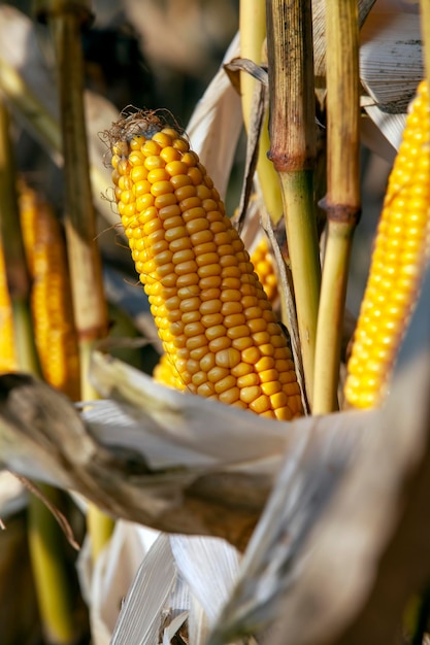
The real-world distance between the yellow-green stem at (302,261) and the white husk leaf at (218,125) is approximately 18.1 cm.
